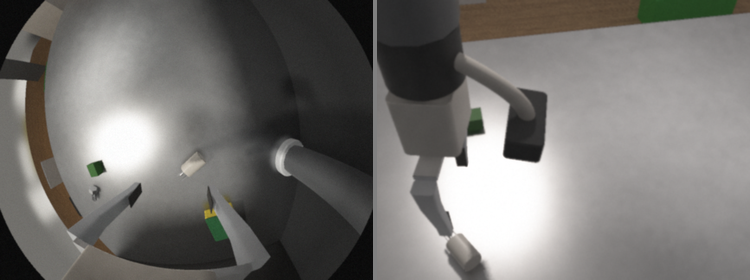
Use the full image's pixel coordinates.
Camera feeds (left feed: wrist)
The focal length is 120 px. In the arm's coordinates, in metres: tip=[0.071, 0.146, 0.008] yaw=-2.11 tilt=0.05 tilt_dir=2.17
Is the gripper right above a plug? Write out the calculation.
Plug: pixel (192, 165)
Where the gripper would land: (181, 161)
Error right in the picture ≈ 0.023 m
Error up in the picture ≈ 0.004 m
Picture right, in the arm's axes = (cos(yaw), sin(yaw)) = (cos(-2.11), sin(-2.11)) = (-0.513, -0.858)
Picture up, in the arm's axes = (-sin(yaw), cos(yaw)) = (0.858, -0.513)
Move = error right · picture right + error up · picture up = 0.023 · (-0.513, -0.858) + 0.004 · (0.858, -0.513) = (-0.008, -0.022) m
Goal = tip + move = (0.071, 0.146) + (-0.008, -0.022) = (0.063, 0.124) m
Distance to move = √((-0.008)² + (-0.022)²) = 0.023 m
Lined up (within 0.02 m)? 0.023 ≥ 0.02, so no
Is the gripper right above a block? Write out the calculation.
Block: pixel (95, 168)
Where the gripper would land: (181, 161)
Error right in the picture ≈ -0.210 m
Error up in the picture ≈ -0.025 m
Picture right, in the arm's axes = (cos(yaw), sin(yaw)) = (cos(-2.11), sin(-2.11)) = (-0.513, -0.858)
Picture up, in the arm's axes = (-sin(yaw), cos(yaw)) = (0.858, -0.513)
Move = error right · picture right + error up · picture up = -0.210 · (-0.513, -0.858) + (-0.025) · (0.858, -0.513) = (0.086, 0.193) m
Goal = tip + move = (0.071, 0.146) + (0.086, 0.193) = (0.157, 0.339) m
Distance to move = √(0.086² + 0.193²) = 0.211 m
Lined up (within 0.02 m)? 0.211 ≥ 0.02, so no
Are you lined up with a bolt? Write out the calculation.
Bolt: pixel (94, 192)
Where the gripper would land: (181, 161)
Error right in the picture ≈ -0.246 m
Error up in the picture ≈ -0.103 m
Picture right, in the arm's axes = (cos(yaw), sin(yaw)) = (cos(-2.11), sin(-2.11)) = (-0.513, -0.858)
Picture up, in the arm's axes = (-sin(yaw), cos(yaw)) = (0.858, -0.513)
Move = error right · picture right + error up · picture up = -0.246 · (-0.513, -0.858) + (-0.103) · (0.858, -0.513) = (0.038, 0.264) m
Goal = tip + move = (0.071, 0.146) + (0.038, 0.264) = (0.109, 0.410) m
Distance to move = √(0.038² + 0.264²) = 0.267 m
Lined up (within 0.02 m)? 0.267 ≥ 0.02, so no
